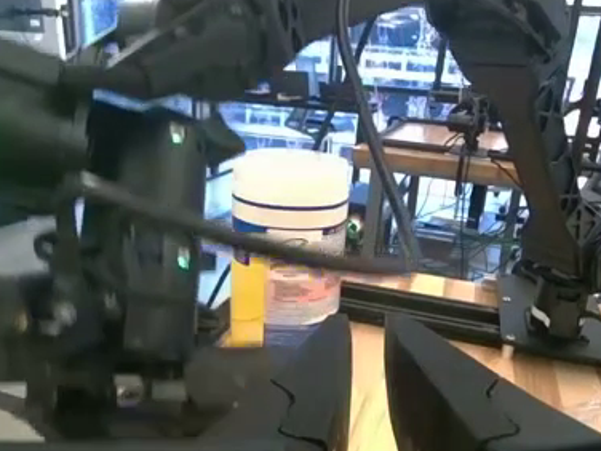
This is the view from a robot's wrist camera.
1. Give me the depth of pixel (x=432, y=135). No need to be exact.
84 in
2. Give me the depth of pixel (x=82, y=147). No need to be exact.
9 in
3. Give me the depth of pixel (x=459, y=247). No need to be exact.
110 in
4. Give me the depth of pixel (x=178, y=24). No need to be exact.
9 in
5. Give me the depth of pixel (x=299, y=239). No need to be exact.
18 in
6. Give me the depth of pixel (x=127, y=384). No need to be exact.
9 in
